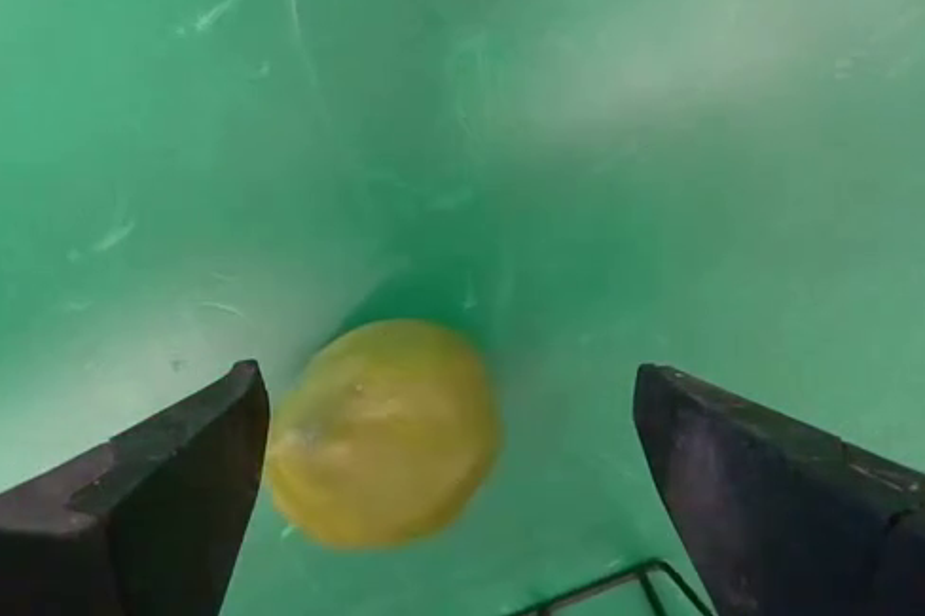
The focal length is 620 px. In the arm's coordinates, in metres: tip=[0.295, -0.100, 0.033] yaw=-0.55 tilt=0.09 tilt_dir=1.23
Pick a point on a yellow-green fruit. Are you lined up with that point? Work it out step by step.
Yellow-green fruit: pixel (383, 446)
Going straight down, the gripper lands at: (449, 349)
Error right in the image: about -0.014 m
Error up in the image: about -0.014 m
Image right, in the arm's axes = (cos(yaw), sin(yaw)) = (cos(-0.55), sin(-0.55)) = (0.853, -0.523)
Image up, in the arm's axes = (-sin(yaw), cos(yaw)) = (0.523, 0.853)
Move = error right * image right + error up * image up = -0.014 * (0.853, -0.523) + (-0.014) * (0.523, 0.853) = (-0.019, -0.005) m
Target = tip + move = (0.295, -0.100) + (-0.019, -0.005) = (0.276, -0.105) m
Length of the move = sqrt((-0.019)^2 + (-0.005)^2) = 0.01965 m
Lined up (within 0.02 m)? 0.01965 < 0.02, so yes
